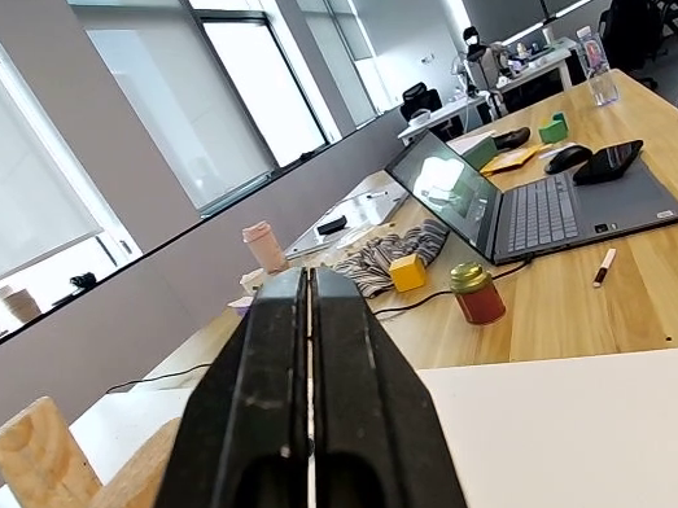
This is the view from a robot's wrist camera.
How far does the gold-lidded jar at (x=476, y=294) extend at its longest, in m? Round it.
Best guess, 0.09 metres.
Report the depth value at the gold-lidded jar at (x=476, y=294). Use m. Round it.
0.52 metres from the camera.
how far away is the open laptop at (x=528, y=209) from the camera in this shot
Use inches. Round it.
I'd estimate 29 inches.
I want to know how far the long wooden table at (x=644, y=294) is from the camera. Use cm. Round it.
The depth is 43 centimetres.
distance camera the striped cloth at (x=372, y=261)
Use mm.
Approximately 850 millimetres.
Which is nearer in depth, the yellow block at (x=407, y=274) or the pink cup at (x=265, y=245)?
the yellow block
